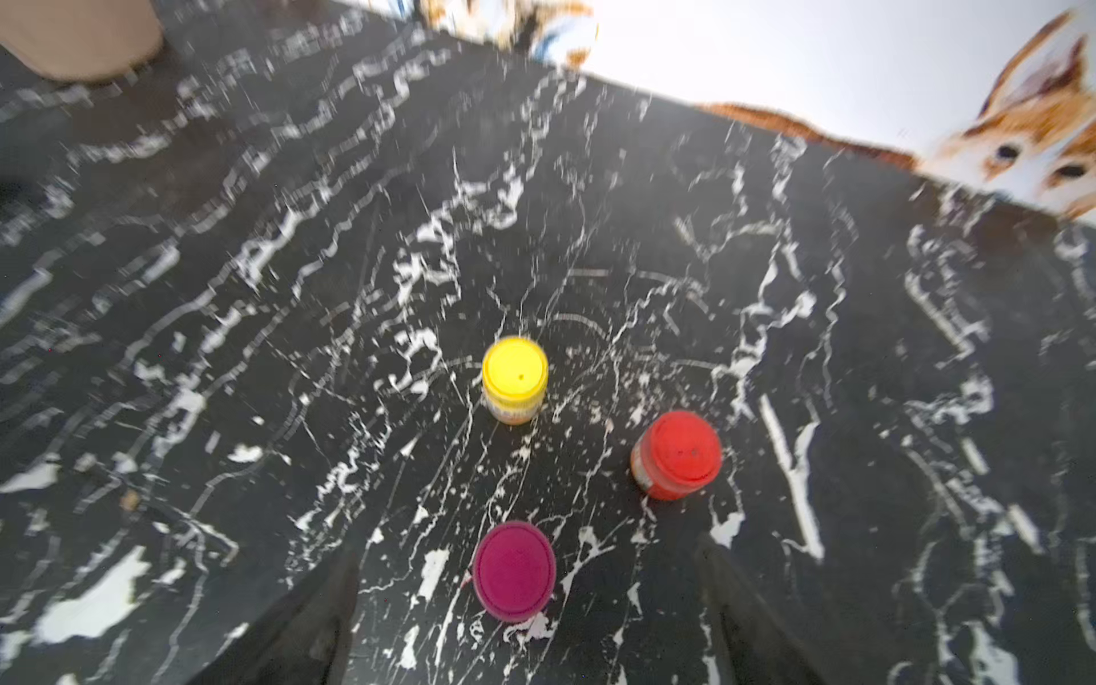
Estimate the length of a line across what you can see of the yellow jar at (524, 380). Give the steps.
True span ≈ 3.2 cm
Opposite edges: (481, 380), (548, 380)
Apparent span = 548 - 481 = 67 px
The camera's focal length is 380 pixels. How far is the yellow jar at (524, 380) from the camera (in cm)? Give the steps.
Depth = focal length * true span / apparent span = 380 * 3.2 / 67 = 18.1 cm
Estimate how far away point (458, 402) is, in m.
0.22
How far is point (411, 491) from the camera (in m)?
0.19
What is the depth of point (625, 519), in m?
0.19
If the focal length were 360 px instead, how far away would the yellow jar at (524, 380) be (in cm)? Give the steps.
Depth = focal length * true span / apparent span = 360 * 3.2 / 67 = 17.2 cm
